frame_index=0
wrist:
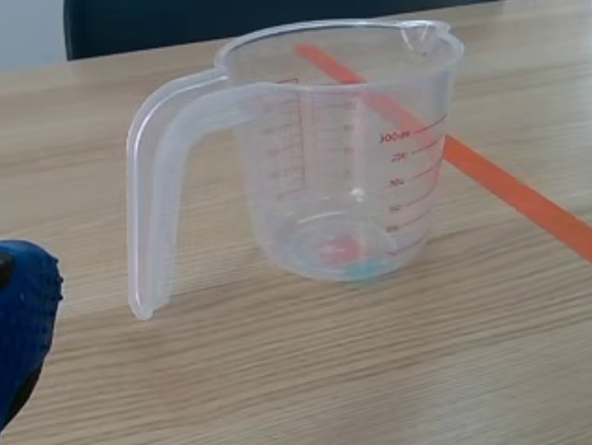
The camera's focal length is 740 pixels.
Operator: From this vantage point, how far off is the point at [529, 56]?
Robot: 569 millimetres
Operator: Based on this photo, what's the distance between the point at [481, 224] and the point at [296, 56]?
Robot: 113 millimetres
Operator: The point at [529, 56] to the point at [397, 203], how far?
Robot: 338 millimetres
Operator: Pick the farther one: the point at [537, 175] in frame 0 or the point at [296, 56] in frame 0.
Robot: the point at [537, 175] in frame 0
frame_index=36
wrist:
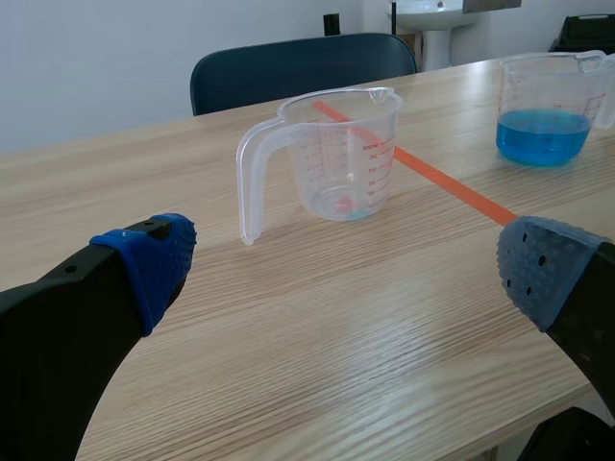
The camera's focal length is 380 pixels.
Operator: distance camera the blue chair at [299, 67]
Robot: 709 millimetres
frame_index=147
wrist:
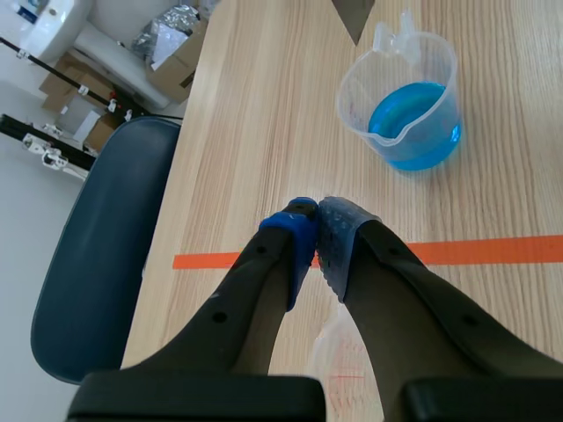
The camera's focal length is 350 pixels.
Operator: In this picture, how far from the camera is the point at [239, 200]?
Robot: 443 millimetres
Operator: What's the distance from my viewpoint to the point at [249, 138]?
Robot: 477 millimetres
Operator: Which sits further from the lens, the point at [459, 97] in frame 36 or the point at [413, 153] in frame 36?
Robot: the point at [459, 97] in frame 36
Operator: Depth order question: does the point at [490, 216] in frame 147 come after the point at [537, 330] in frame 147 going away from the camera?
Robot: yes
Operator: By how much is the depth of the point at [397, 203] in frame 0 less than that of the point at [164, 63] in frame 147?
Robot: 1649 millimetres
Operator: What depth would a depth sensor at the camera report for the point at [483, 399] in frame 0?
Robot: 234 millimetres
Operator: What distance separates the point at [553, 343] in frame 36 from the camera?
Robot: 194 millimetres
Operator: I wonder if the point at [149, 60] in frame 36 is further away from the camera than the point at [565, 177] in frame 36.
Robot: yes
